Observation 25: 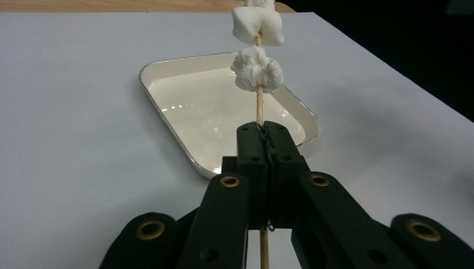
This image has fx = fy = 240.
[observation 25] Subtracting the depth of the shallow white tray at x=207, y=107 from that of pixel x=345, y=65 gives 16.8 cm.
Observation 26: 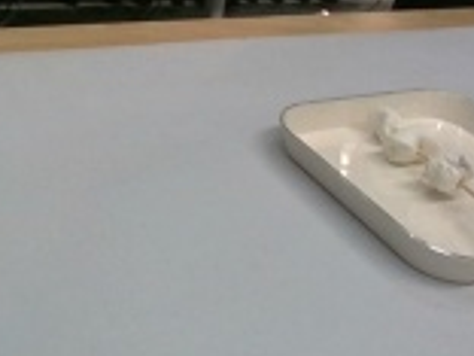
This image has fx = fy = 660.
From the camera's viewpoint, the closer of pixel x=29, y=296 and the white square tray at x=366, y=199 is pixel x=29, y=296.
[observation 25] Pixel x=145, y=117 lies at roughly 22.3 cm from the camera.
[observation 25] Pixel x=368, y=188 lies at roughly 24.1 cm from the camera.
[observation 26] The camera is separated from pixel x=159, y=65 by 46.4 cm.
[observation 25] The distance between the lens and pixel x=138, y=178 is 18.2 cm.
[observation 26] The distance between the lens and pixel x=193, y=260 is 29.0 cm.
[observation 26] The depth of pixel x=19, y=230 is 28.6 cm.
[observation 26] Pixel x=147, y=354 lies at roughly 24.0 cm from the camera.
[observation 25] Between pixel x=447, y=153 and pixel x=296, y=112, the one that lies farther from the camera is pixel x=447, y=153.
